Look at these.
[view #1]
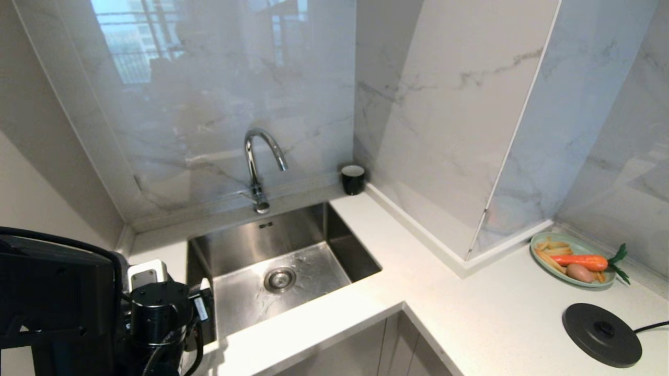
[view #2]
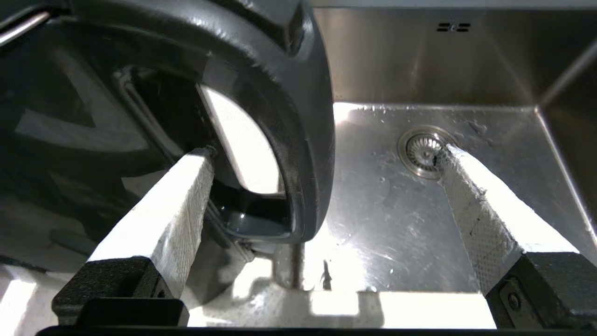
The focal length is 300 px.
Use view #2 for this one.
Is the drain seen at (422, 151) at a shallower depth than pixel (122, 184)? no
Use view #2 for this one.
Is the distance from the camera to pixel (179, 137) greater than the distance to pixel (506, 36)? no
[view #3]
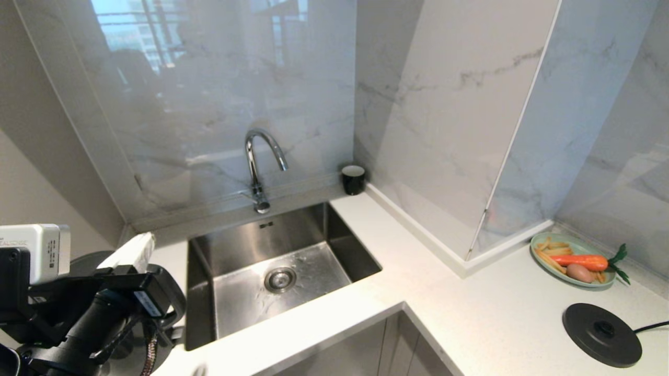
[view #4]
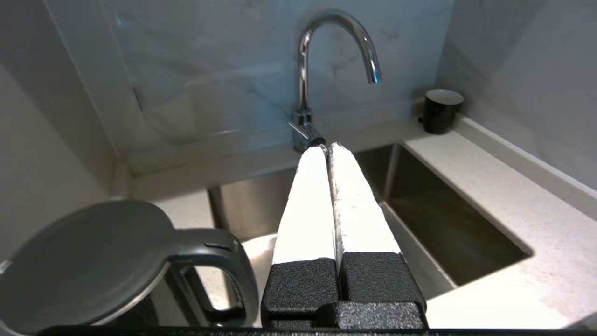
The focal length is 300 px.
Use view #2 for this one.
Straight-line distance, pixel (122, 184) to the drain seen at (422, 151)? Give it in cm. 53.5 cm
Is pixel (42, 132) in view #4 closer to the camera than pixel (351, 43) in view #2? yes
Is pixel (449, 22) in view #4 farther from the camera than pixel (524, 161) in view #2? yes
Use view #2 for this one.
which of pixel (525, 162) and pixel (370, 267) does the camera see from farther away pixel (525, 162)
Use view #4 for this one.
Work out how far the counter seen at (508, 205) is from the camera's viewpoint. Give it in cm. 60.0 cm
